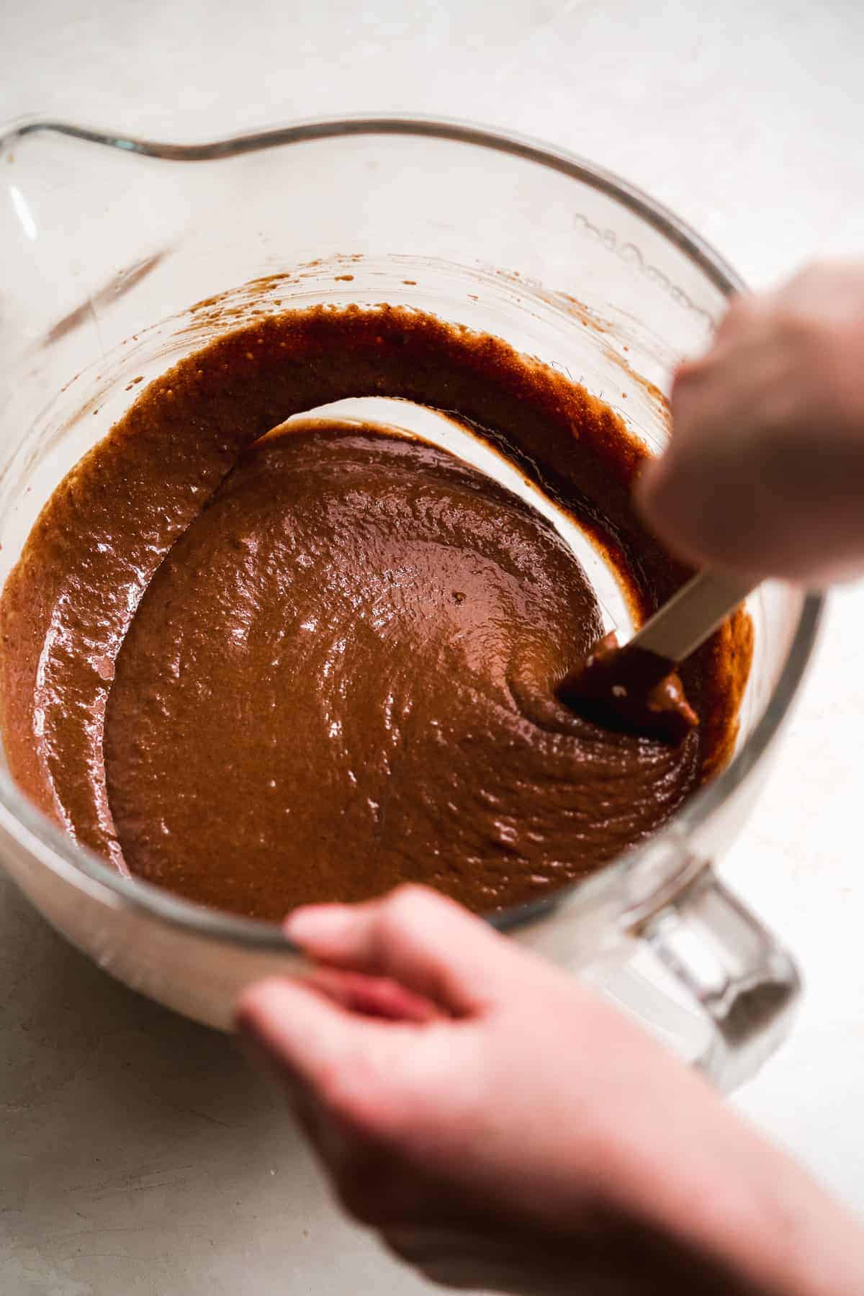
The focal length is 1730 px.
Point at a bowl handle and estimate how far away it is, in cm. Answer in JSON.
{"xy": [727, 973], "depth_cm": 41.9}
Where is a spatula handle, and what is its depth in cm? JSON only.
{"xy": [692, 615], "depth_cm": 46.3}
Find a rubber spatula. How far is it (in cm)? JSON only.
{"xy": [653, 662], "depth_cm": 49.7}
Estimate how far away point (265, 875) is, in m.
0.518
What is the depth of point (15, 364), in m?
0.535
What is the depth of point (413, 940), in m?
0.369
